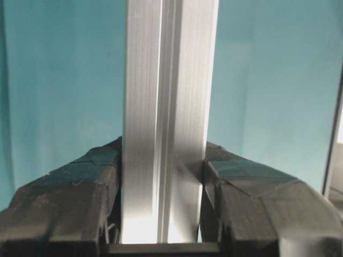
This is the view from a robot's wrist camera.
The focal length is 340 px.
Range to the point at (99, 83)? (Unit: centimeters)
Answer:
49.5cm
How far is the rail located at (168, 118) from me, looking through this camera? (Unit: centimeters)
Answer:
11.7cm
What's the z-distance of the point at (196, 183) from the camera? (Unit: centimeters)
Answer:
12.1cm
What is the distance between the rail located at (168, 118) and the point at (134, 10), measured point to point? (Unit: centimeters)
Answer:
3.7cm
What is the distance between the camera and the point at (134, 10)? (Unit: centimeters)
Answer:
10.8cm
which of the point at (255, 139) and the point at (147, 142) does the camera see from farther away
Answer:
the point at (255, 139)
